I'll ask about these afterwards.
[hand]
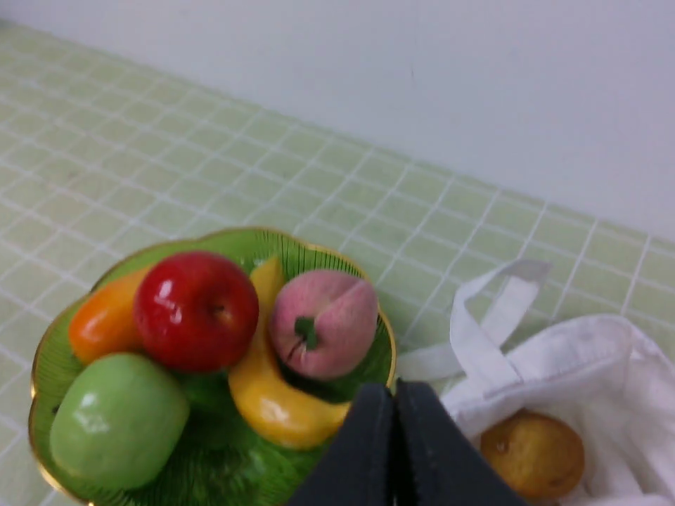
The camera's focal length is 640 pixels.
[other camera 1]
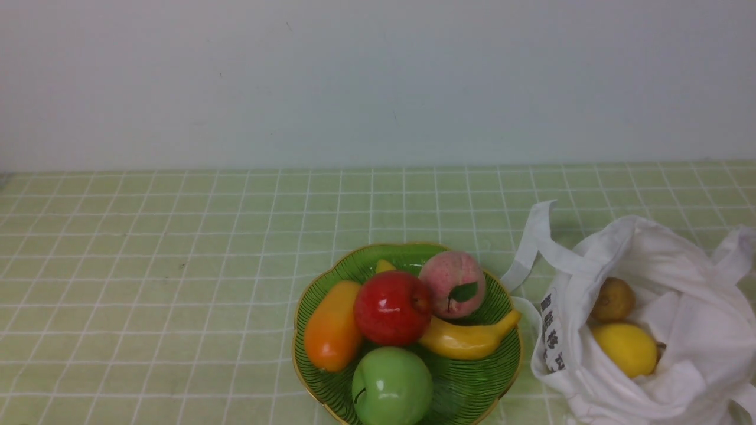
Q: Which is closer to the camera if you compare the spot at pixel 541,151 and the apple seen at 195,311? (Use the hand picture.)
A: the apple seen at 195,311
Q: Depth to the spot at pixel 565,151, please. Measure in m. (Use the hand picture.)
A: approx. 0.594 meters
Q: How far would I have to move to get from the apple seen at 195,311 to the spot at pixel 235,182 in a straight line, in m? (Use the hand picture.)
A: approx. 0.275 meters
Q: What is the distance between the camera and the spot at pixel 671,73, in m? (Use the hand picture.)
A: approx. 0.498 meters
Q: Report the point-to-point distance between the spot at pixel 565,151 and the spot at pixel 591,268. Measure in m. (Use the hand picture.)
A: approx. 0.114 meters
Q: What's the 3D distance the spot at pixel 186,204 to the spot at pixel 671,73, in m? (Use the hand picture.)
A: approx. 0.449 meters
